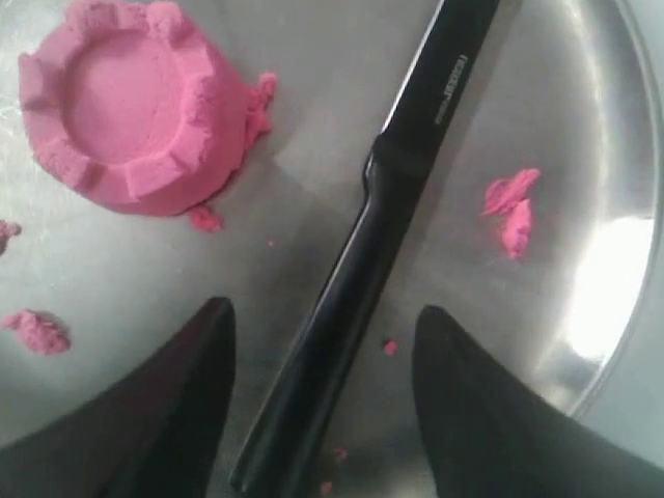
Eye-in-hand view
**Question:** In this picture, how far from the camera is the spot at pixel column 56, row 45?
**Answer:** The depth is 0.143 m.

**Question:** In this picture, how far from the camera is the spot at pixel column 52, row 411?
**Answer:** The depth is 0.159 m.

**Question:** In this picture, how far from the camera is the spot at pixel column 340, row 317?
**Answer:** The depth is 0.152 m.

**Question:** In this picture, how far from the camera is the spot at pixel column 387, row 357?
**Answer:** The depth is 0.161 m.

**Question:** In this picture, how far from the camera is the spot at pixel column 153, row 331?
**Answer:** The depth is 0.161 m.

